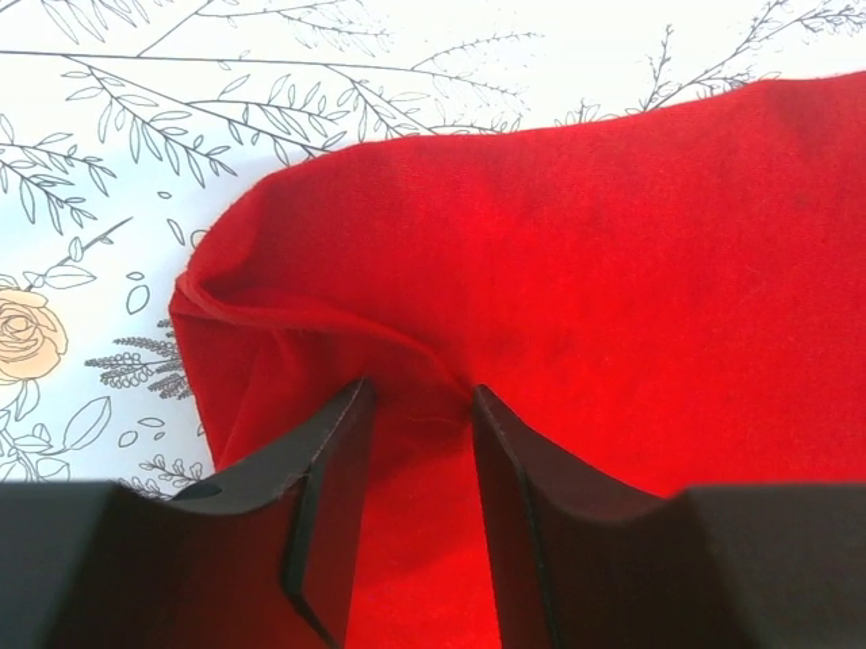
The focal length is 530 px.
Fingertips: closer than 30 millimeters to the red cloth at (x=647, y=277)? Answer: no
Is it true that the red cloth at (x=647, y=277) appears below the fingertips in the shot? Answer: no
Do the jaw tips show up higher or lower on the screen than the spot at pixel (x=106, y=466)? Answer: higher
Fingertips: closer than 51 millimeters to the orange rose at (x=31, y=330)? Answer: no
